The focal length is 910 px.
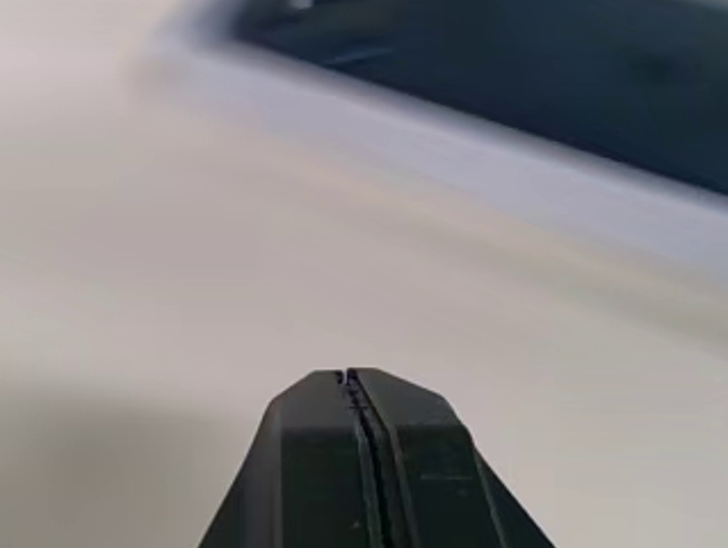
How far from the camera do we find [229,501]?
0.240 ft

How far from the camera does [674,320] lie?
0.189 metres

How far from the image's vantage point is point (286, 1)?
0.774 ft

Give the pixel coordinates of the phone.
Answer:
(583, 62)

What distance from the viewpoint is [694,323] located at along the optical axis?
19.0 cm

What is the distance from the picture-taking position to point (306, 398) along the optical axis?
0.084 metres

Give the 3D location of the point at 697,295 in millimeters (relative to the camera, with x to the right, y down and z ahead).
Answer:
(68, 5, 194)

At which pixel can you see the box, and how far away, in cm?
(491,176), 21.0 cm

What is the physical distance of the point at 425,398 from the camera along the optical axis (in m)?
0.084

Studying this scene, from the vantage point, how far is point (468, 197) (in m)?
0.205

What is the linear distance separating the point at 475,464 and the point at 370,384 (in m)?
0.017

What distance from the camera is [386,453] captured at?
0.073m

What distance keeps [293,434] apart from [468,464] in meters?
0.015

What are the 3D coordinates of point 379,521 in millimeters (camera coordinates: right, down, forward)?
(1, 19, 67)
